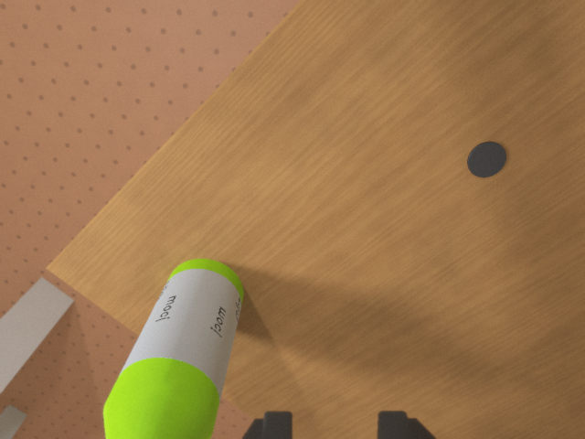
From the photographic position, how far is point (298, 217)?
1.071 ft

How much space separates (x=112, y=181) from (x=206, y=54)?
0.450 m

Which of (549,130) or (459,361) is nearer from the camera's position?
(549,130)

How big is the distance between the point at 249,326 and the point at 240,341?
20 millimetres

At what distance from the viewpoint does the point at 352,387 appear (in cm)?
40.4

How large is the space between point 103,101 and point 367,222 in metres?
1.011

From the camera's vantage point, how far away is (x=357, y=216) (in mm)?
324

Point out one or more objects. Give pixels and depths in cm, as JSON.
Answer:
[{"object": "bottle", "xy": [179, 358], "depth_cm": 25.1}, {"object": "coin", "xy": [486, 159], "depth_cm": 29.9}]

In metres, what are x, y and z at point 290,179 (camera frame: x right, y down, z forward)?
(-0.002, -0.029, 0.313)

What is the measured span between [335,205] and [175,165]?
4.74 inches

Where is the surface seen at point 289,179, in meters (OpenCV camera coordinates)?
(-0.002, -0.029, 0.313)

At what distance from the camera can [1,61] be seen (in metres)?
1.082

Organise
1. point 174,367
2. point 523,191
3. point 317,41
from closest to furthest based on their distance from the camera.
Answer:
1. point 174,367
2. point 317,41
3. point 523,191

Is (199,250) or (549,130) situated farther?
(199,250)

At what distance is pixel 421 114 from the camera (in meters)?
0.289

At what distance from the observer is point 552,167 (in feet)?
0.991

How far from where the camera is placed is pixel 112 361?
1.531 m

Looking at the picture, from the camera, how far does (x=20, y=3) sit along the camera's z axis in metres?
1.021
